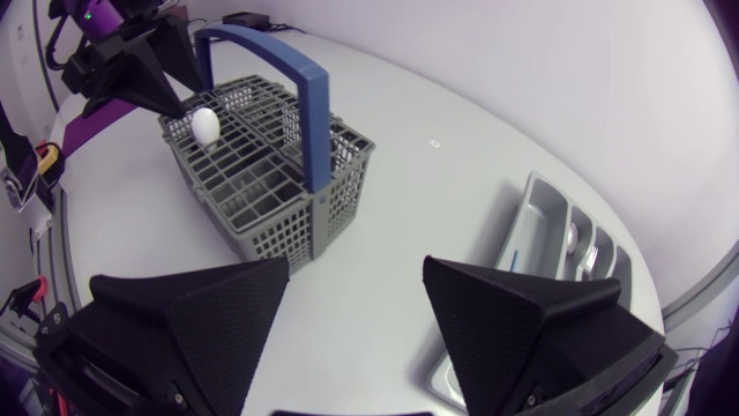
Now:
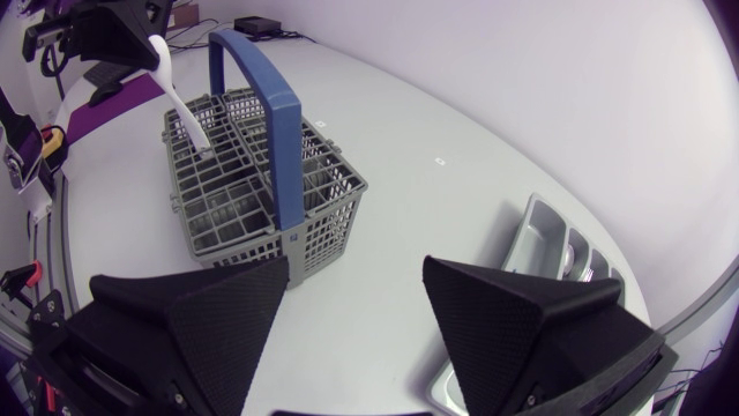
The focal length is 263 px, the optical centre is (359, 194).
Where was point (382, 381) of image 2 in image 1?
[383, 371]
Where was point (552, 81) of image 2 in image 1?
[546, 57]
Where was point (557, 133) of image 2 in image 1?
[554, 109]
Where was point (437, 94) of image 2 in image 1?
[430, 75]
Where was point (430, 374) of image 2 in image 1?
[430, 364]
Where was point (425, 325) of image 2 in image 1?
[425, 312]
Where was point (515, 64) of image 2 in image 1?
[508, 41]
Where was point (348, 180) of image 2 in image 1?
moved
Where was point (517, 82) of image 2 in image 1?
[511, 59]
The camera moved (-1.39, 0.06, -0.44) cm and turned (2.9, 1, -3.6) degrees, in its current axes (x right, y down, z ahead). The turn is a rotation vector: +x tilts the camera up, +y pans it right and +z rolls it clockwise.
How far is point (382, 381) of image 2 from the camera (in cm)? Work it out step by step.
Match in image 1: (383, 371)
Lens distortion: too large to triangulate
Estimated depth ≈ 21.0 cm
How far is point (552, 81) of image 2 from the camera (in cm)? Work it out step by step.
Match in image 1: (546, 57)
Lens distortion: too large to triangulate
Estimated depth ≈ 45.3 cm
